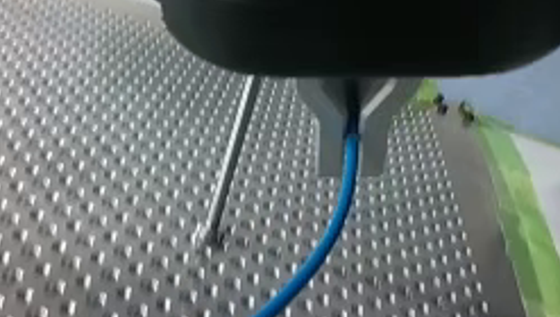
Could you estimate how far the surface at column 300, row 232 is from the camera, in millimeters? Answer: Approx. 433 millimeters
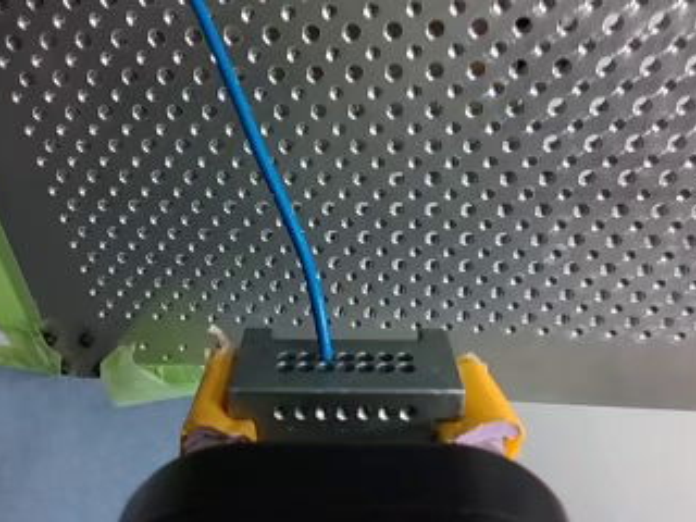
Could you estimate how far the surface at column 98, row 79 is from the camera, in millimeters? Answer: Approx. 355 millimeters
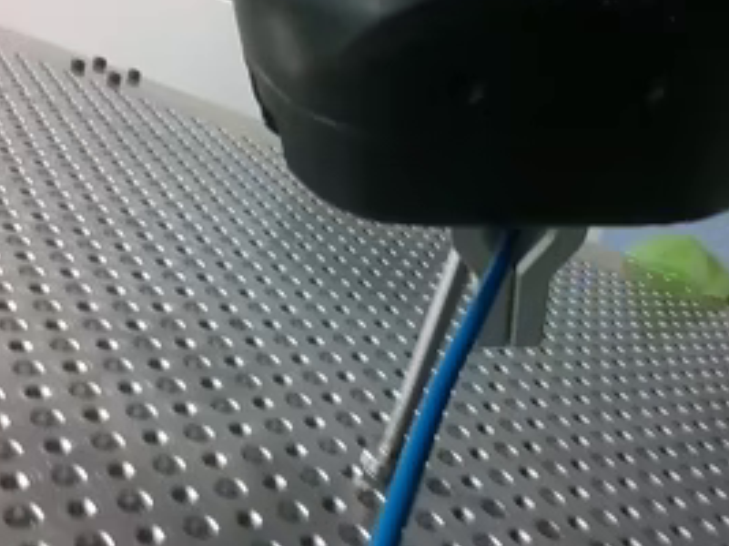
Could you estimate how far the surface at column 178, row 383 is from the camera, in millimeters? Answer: Approx. 298 millimeters
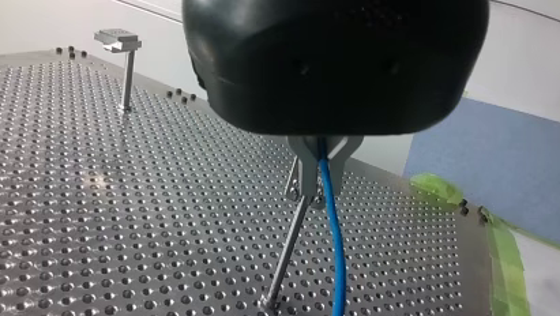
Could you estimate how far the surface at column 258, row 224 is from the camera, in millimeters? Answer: Approx. 454 millimeters
